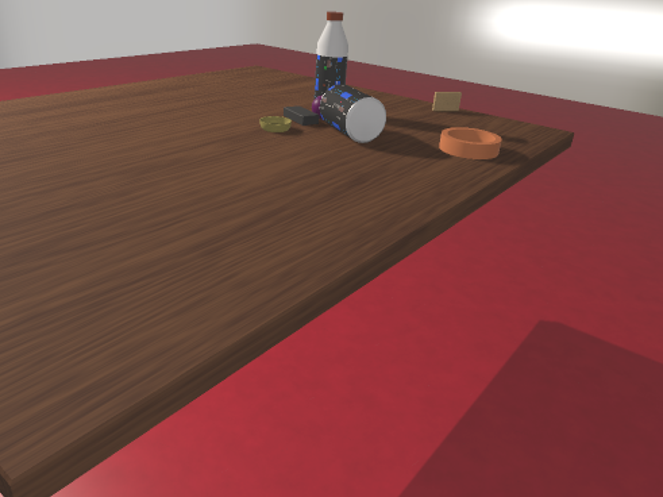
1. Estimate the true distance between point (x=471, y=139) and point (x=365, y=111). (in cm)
19.7
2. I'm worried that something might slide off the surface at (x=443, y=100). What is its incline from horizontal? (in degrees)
89
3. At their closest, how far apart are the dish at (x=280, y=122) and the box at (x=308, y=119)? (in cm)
2.7
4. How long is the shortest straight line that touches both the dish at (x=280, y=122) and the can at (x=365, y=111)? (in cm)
5.4
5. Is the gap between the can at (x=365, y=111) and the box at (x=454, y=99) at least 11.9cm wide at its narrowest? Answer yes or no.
Yes.
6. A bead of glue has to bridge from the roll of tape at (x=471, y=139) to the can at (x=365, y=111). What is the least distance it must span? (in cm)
9.2
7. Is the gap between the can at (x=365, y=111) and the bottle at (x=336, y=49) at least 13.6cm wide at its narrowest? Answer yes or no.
No.
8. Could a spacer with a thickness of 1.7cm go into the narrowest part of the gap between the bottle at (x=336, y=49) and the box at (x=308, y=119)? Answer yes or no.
Yes.
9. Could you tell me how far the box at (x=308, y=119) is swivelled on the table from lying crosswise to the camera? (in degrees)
57
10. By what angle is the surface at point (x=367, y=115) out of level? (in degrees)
90
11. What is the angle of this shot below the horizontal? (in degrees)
28
